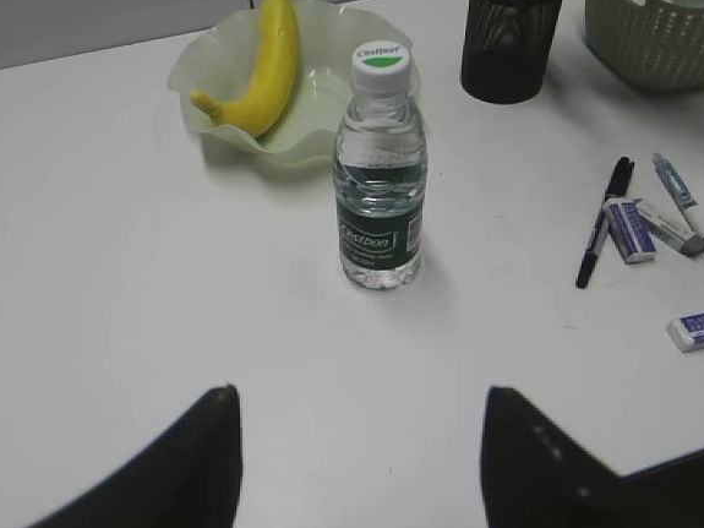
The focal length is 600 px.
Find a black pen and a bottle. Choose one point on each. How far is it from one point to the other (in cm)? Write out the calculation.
Black pen: at (622, 173), depth: about 47.9 cm
Bottle: at (380, 170), depth: about 34.7 cm
Difference in the image plane: about 19.9 cm
Depth difference = 47.9 - 34.7 = 13.2 cm
Total distance = sqrt(difference in the image plane^2 + depth difference^2) = sqrt(19.9^2 + 13.2^2) = 23.9 cm
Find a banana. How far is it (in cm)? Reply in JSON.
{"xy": [252, 113], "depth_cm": 50.7}
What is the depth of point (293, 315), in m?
0.420
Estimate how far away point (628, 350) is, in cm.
39.2
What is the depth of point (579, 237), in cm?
45.3
